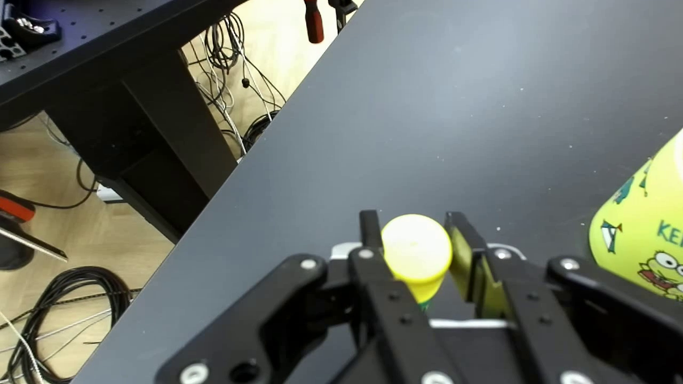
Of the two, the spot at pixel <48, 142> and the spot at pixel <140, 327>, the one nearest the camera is the spot at pixel <140, 327>.
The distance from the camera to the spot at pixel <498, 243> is 28.1 cm.
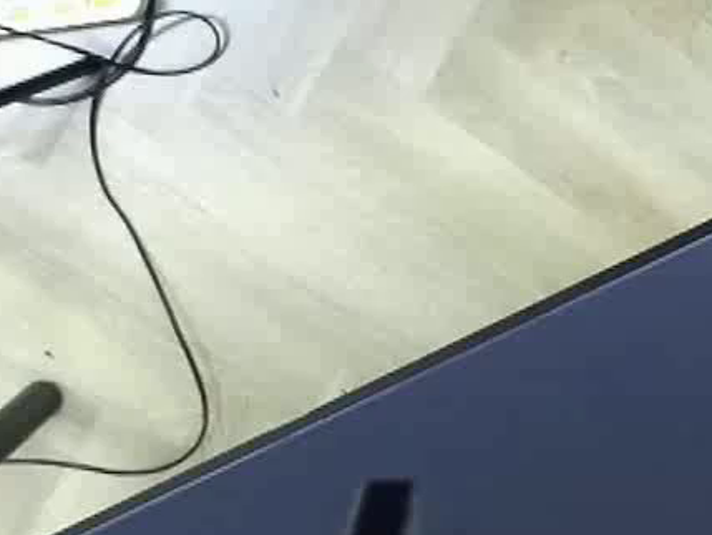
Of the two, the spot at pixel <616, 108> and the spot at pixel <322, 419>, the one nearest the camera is the spot at pixel <322, 419>.
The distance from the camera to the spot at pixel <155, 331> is 137.1 cm.
